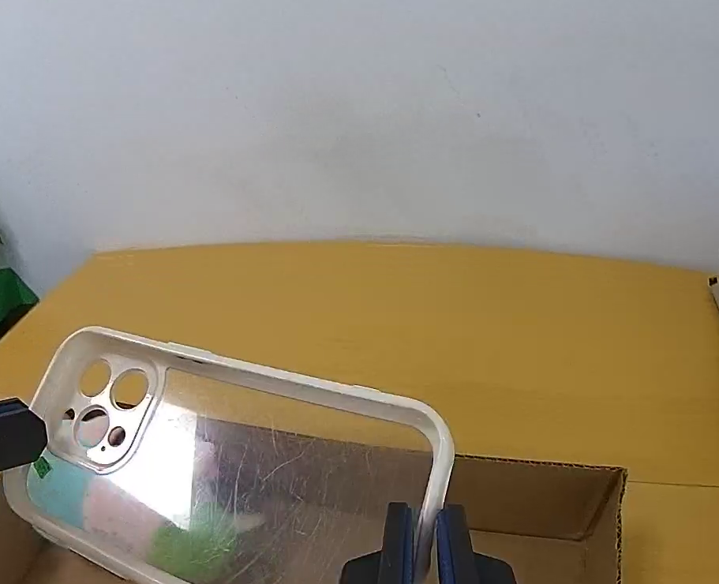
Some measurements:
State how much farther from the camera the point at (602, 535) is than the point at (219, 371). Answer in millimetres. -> 100
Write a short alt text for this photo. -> A scratched, clear phone case held by a gripper above a cardboard box.
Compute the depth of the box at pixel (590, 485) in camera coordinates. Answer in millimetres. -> 235
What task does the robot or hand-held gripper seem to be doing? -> Moving a phone case at a box
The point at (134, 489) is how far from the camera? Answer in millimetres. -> 123
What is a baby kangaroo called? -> A joey
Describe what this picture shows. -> A gripper holds a clear phone case with a white frame over an open cardboard box on a yellow table, with a pale wall behind.
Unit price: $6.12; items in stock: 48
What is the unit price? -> $6.12
